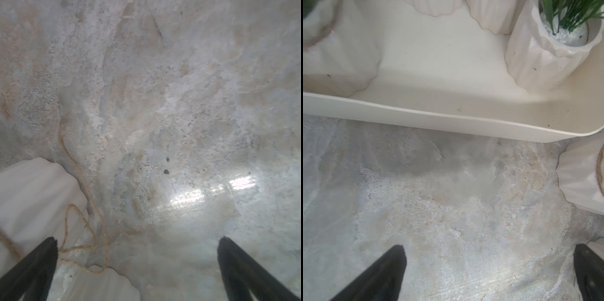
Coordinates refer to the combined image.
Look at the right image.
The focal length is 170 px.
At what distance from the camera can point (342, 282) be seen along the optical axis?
20.6 centimetres

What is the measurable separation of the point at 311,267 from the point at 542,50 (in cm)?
31.3

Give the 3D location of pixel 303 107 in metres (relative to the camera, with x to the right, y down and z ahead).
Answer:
(-0.125, -0.034, 0.181)

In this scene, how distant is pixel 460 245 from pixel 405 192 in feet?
0.286

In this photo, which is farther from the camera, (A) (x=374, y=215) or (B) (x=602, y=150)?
(A) (x=374, y=215)

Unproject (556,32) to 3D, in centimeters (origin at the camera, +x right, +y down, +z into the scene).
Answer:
(11.3, -12.3, 17.4)

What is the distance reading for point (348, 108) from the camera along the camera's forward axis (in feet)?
0.545

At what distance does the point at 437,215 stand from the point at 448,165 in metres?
0.056

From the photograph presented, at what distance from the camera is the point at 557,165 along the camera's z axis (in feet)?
0.723

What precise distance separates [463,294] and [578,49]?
0.278m

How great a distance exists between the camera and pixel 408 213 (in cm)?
21.4

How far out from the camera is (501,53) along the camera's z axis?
9.37 inches

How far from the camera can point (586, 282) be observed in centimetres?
7.0

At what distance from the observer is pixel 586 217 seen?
21.0 centimetres

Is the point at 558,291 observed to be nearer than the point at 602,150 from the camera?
No

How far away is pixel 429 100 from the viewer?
228 mm
